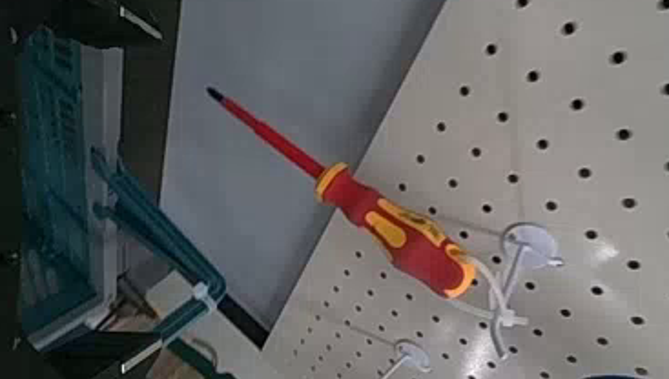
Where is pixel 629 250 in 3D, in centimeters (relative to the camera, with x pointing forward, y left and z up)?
(22.8, -17.8, -3.7)

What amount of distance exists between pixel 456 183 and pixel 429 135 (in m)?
0.040

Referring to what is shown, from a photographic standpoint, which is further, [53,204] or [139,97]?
[139,97]

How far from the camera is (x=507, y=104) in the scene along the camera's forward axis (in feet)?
0.780

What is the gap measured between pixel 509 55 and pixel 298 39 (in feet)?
0.602

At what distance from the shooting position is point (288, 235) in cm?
45.3

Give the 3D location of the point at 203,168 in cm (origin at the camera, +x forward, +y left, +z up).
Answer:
(49.9, 16.2, 2.6)

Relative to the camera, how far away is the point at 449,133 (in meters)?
0.266

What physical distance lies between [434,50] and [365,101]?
0.088 metres

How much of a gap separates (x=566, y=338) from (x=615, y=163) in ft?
0.442

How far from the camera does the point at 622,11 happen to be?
0.191 meters

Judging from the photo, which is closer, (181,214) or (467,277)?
(467,277)

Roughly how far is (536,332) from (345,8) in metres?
0.287

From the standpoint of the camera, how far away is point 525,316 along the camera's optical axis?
0.931ft

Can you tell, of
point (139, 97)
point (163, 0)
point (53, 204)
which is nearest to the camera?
point (53, 204)

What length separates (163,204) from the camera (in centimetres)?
59.4

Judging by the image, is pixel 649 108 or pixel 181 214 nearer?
pixel 649 108

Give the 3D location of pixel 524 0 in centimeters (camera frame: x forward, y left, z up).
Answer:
(21.7, -10.6, 10.6)

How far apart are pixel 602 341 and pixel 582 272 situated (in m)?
0.056

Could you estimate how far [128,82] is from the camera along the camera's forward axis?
43.2 cm

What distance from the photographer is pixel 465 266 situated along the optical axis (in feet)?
0.657

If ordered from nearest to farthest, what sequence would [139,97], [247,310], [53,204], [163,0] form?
[53,204]
[163,0]
[139,97]
[247,310]

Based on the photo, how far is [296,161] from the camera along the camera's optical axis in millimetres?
238
